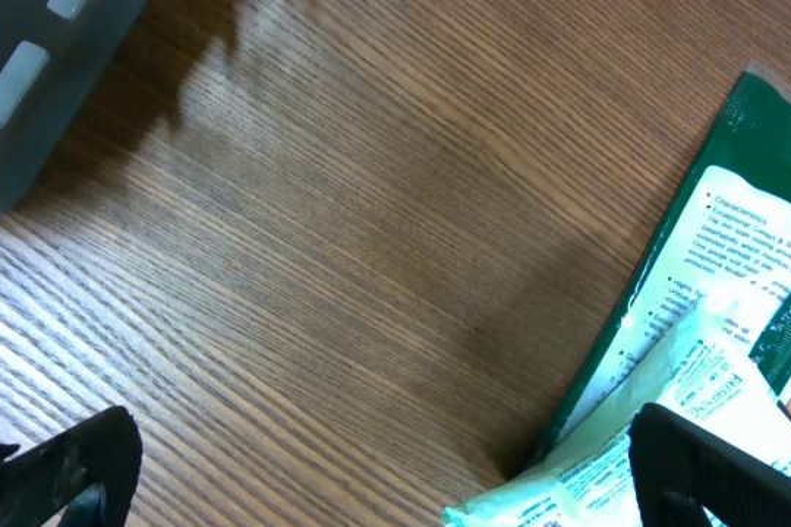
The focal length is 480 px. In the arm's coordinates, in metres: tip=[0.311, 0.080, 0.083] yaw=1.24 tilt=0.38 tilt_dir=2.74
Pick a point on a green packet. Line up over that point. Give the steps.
Green packet: pixel (756, 226)
Spot straight below the gripper: (379, 331)
Offset right in the picture ≈ 0.145 m
Offset up in the picture ≈ 0.043 m
Picture right, in the arm's axes = (cos(yaw), sin(yaw)) = (cos(1.24), sin(1.24)) = (0.325, 0.946)
Picture up, in the arm's axes = (-sin(yaw), cos(yaw)) = (-0.946, 0.325)
Move = offset right * picture right + offset up * picture up = 0.145 * (0.325, 0.946) + 0.043 * (-0.946, 0.325) = (0.006, 0.151) m
Target = tip + move = (0.311, 0.080) + (0.006, 0.151) = (0.317, 0.231) m
Length of the move = sqrt(0.006^2 + 0.151^2) = 0.151 m
Lined up to begin with (within 0.02 m)? 0.151 >= 0.02, so no
